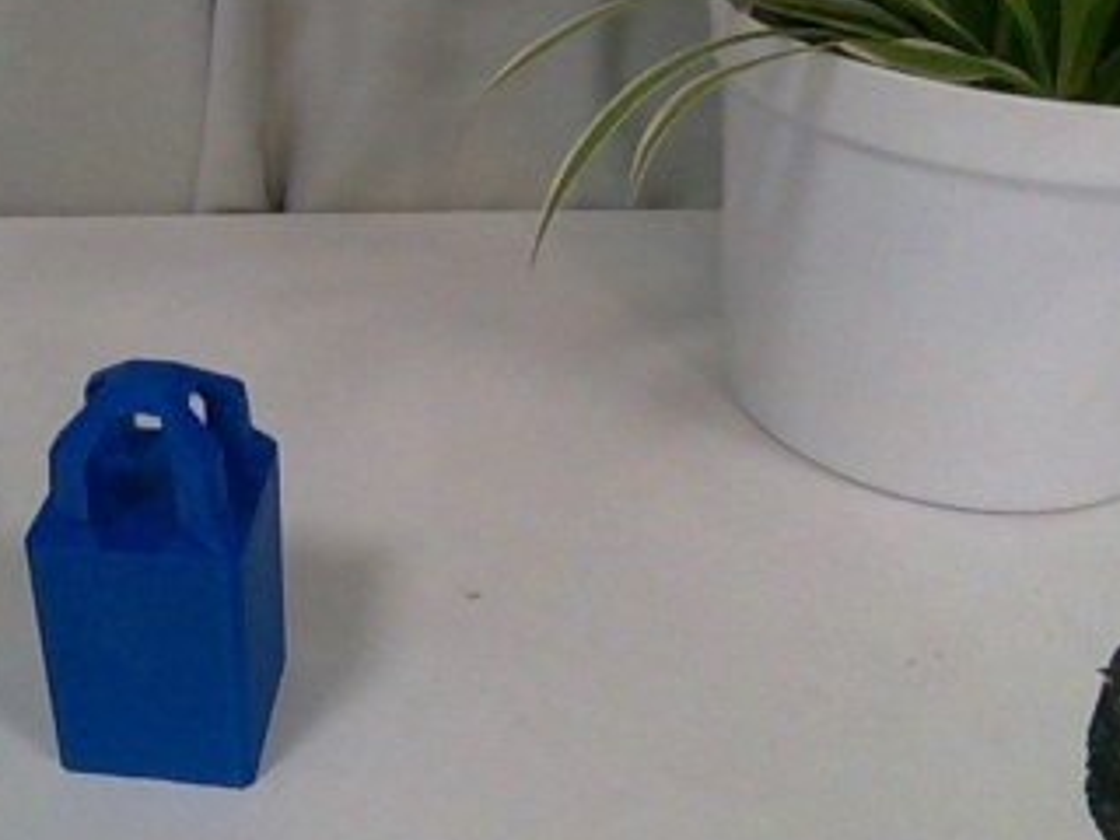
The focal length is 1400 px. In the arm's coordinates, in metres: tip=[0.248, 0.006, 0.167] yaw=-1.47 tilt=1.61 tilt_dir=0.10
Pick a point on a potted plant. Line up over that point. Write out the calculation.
Potted plant: at (999, 257)
Where the gripper would land: below the image
Error right in the image: about 0.151 m
Error up in the image: about 0.253 m
Image right, in the arm's axes = (cos(yaw), sin(yaw)) = (cos(-1.47), sin(-1.47)) = (0.101, -0.995)
Image up, in the arm's axes = (-sin(yaw), cos(yaw)) = (0.995, 0.101)
Move = error right * image right + error up * image up = 0.151 * (0.101, -0.995) + 0.253 * (0.995, 0.101) = (0.267, -0.125) m
Target = tip + move = (0.248, 0.006) + (0.267, -0.125) = (0.515, -0.119) m
Distance to move = sqrt(0.267^2 + (-0.125)^2) = 0.295 m
Already lined up (within 0.02 m)? 0.295 >= 0.02, so no
